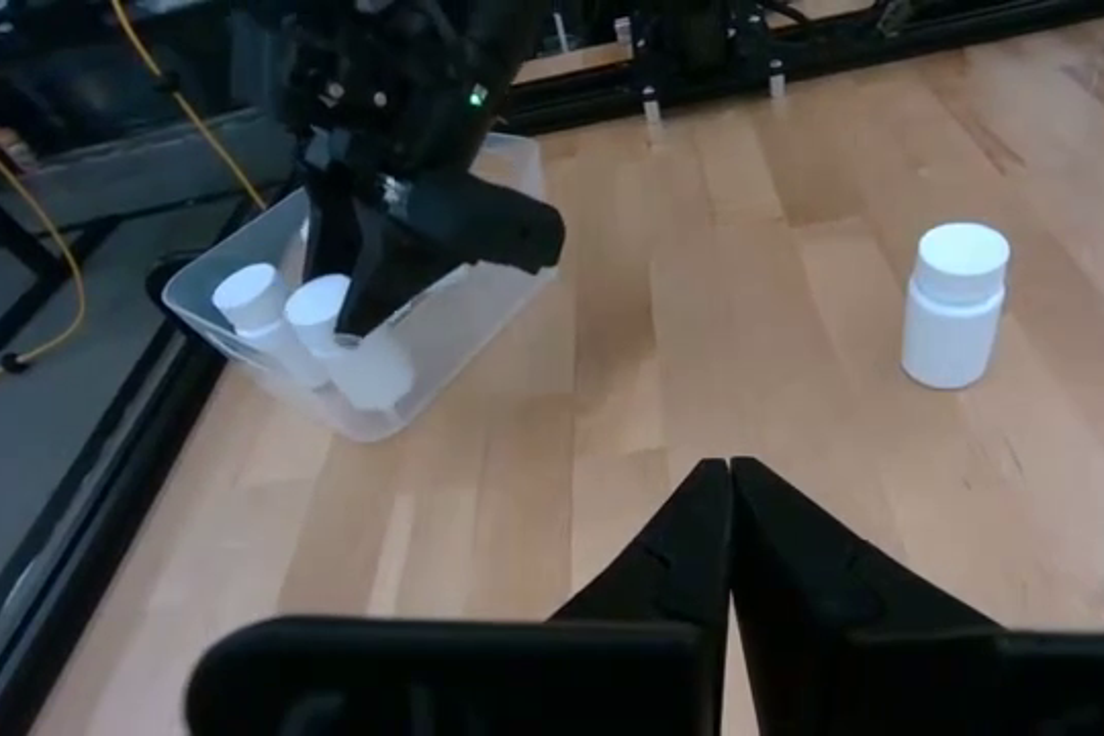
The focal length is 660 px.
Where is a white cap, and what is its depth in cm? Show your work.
Pixel: (959, 268)
Endpoints: (919, 255), (1005, 271)
Size in pixels = √((1005 − 919)² + (271 − 255)²) = 87 px
True size ≈ 3.4 cm
Distance from the camera = focal length × true size ÷ size in pixels = 660 × 3.4 ÷ 87 = 25.8 cm
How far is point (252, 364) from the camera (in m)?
0.355
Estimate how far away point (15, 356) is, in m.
1.947
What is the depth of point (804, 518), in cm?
8.1
